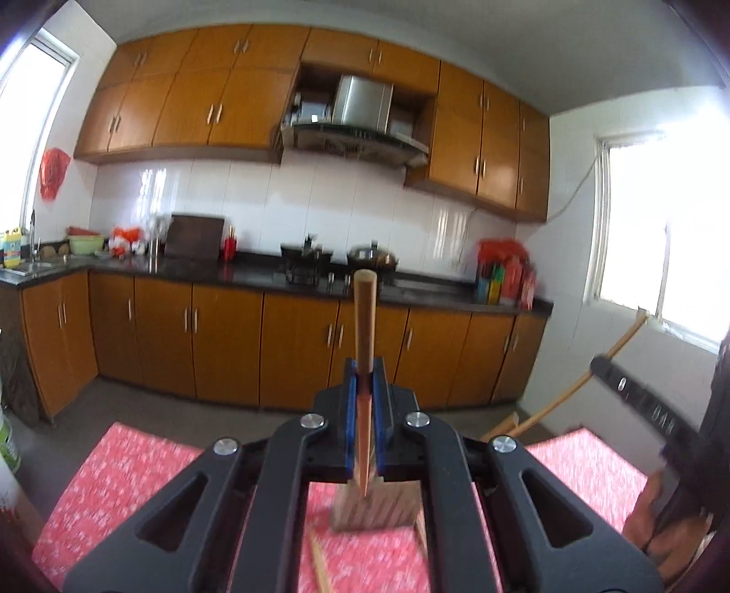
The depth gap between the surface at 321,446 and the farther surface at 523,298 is 177 centimetres.
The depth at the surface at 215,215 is 168 centimetres.
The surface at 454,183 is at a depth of 163 centimetres.
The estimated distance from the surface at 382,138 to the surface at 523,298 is 147 centimetres.
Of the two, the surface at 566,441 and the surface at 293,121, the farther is the surface at 293,121.
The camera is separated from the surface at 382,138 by 139 centimetres.
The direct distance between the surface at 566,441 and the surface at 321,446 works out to 86 centimetres.
